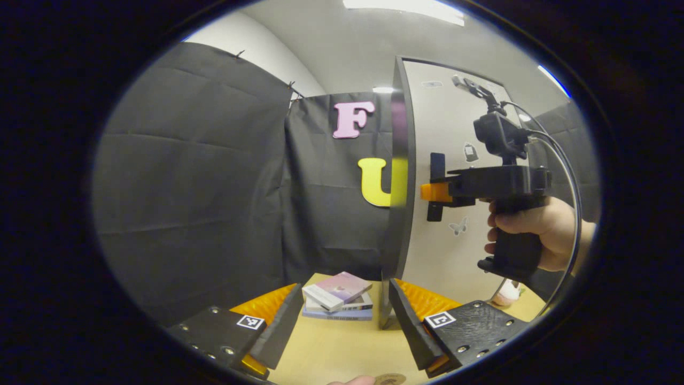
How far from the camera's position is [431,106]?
33.0cm

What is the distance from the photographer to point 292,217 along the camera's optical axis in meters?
1.230

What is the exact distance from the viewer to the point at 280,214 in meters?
1.199

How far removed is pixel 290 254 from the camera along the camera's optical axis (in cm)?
123.4

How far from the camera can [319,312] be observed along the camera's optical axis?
0.538 m

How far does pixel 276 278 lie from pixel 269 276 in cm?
9.0

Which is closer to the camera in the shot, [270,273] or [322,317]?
[322,317]

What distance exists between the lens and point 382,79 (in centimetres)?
250.3

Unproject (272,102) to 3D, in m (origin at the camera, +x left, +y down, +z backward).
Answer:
(0.543, -0.821, -1.088)

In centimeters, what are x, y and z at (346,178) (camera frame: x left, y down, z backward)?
(-3.4, -12.7, -119.3)

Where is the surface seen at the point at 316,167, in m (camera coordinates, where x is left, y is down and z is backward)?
(0.183, -0.229, -1.224)

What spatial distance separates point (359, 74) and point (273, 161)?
2.741 metres

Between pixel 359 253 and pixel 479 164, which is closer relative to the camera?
pixel 479 164

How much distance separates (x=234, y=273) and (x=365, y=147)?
1.331m

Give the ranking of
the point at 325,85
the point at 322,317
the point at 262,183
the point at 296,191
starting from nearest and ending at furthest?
the point at 322,317 → the point at 262,183 → the point at 296,191 → the point at 325,85

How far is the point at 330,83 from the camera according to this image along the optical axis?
2869 mm

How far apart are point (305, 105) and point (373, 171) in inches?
36.08

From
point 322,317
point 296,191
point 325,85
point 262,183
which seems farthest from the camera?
point 325,85

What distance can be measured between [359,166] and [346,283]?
0.851 m

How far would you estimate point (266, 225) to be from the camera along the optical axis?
107.8 cm

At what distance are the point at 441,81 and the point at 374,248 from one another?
112.7 centimetres

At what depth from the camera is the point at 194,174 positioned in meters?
0.606
